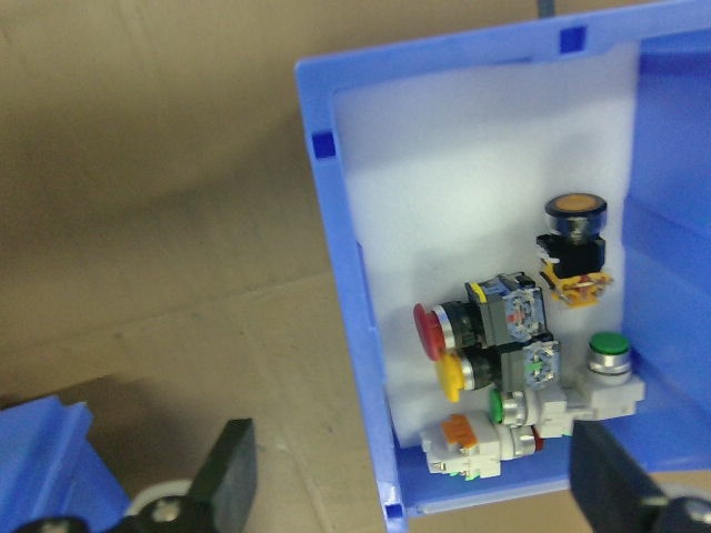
Query: Straight-line distance, the surface at (453,151) to the surface at (644,222)? No need to be exact.
Result: 13 cm
Query: Are the camera and the surface at (141,192) separated by more than 20 cm? Write 1 for yes and 0 for no.
Result: 1
Query: Determine the distance from the surface at (141,192) to the surface at (510,289). No need to be exact.
Result: 25 cm
Query: What's the camera depth reading for the surface at (510,289)? No need to be exact.
Result: 33 cm
Query: How far is the surface at (61,150) from where the picture was taken? No need to be exact.
Result: 32 cm
Query: the depth at the surface at (520,311)? No need to be exact.
Result: 33 cm
